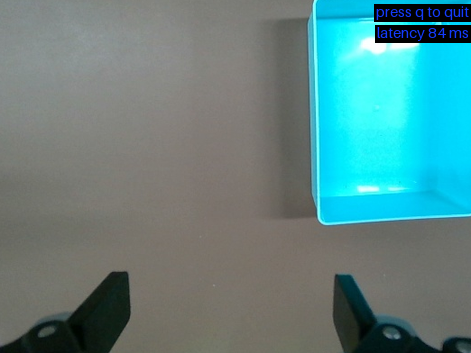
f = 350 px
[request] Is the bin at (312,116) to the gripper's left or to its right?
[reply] Right
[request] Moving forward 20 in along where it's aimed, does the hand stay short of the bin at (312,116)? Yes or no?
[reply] No
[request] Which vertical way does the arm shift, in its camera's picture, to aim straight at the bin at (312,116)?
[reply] Up
